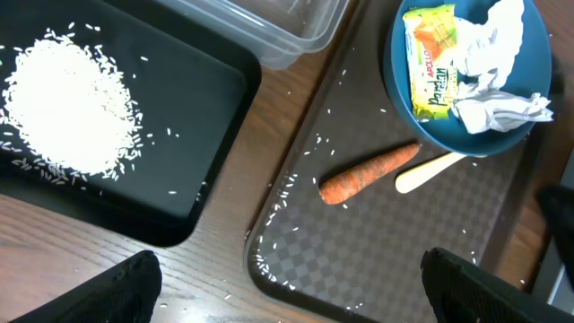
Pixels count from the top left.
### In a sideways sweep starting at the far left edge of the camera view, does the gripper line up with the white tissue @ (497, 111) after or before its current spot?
after

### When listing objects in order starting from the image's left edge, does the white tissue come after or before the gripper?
after

